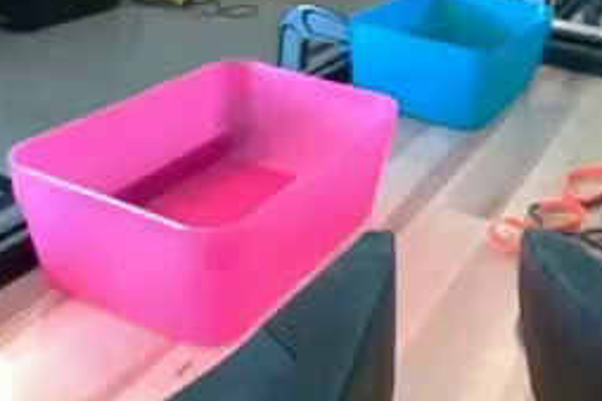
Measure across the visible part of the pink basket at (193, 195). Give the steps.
True size ~ 19.1 cm
Edges: (48, 274), (394, 129)
Apparent size = sqrt((394 - 48)**2 + (274 - 129)**2) = 375 px
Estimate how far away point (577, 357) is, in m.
0.08
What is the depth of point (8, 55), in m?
3.04
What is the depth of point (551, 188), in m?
0.52
